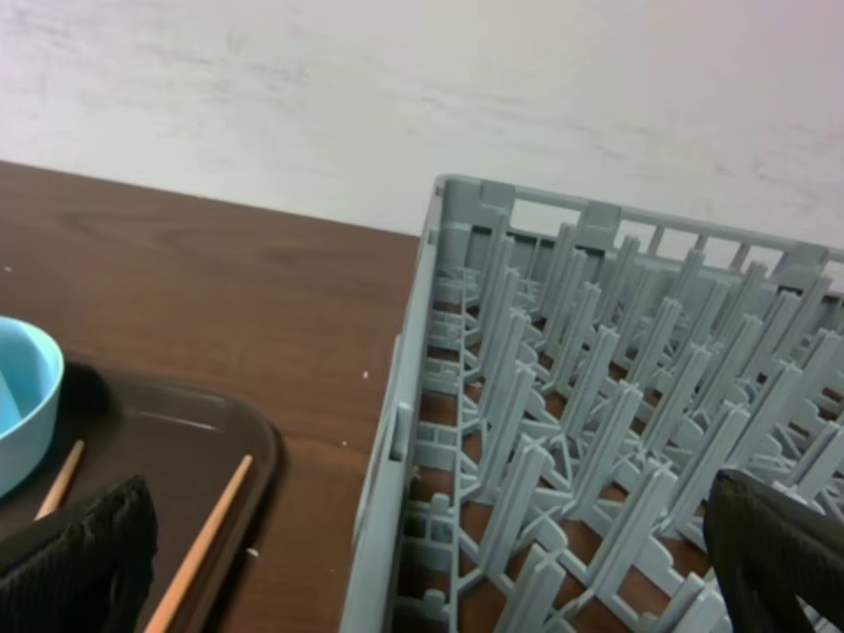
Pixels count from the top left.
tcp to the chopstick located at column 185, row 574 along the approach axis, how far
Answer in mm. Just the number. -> 104
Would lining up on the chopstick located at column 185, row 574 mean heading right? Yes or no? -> no
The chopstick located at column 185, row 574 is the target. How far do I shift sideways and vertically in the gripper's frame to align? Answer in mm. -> left: 101, down: 133
